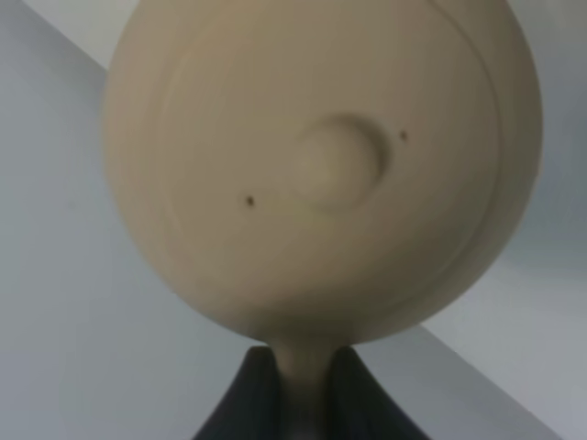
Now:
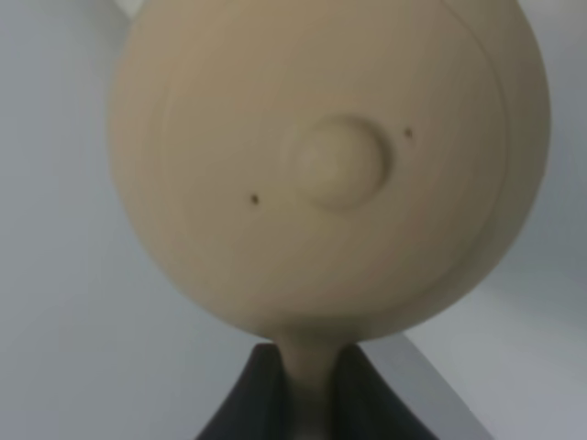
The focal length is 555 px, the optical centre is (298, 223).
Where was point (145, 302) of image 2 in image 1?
[171, 344]
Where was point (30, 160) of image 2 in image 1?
[32, 229]
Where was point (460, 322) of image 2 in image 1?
[489, 314]
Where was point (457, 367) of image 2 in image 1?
[497, 358]
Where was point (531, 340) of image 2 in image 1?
[564, 325]
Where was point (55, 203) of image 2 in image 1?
[64, 266]
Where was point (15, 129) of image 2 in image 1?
[11, 202]
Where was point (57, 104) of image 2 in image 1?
[46, 168]
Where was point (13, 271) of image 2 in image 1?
[37, 341]
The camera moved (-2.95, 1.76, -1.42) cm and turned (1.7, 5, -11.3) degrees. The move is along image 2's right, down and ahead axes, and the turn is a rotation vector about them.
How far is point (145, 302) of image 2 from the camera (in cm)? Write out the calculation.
Same point in image 1: (171, 344)
Lens distortion: small
Without the rotation = (171, 344) rotated by (-1.7, -5, 11.3) degrees = (94, 332)
Parallax in x = 94 - 145 = -51 px
Pixels from centre = 94 - 298 = -204 px
Depth = (focal length * move right - pixels from centre * move ahead) / parallax = (555 * (-2.95) - (-204) * (-1.42)) / (-51) = (-1637.25 - 289.68) / (-51) = -1926.93 / (-51) = 37.8 cm
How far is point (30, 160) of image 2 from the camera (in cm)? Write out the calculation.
Same point in image 1: (32, 229)
Lens distortion: small
Without the rotation = (32, 229) rotated by (-1.7, -5, 11.3) degrees = (-27, 186)
Parallax in x = -27 - 30 = -57 px
Pixels from centre = -27 - 298 = -325 px
Depth = (focal length * move right - pixels from centre * move ahead) / parallax = (555 * (-2.95) - (-325) * (-1.42)) / (-57) = (-1637.25 - 461.5) / (-57) = -2098.75 / (-57) = 36.8 cm
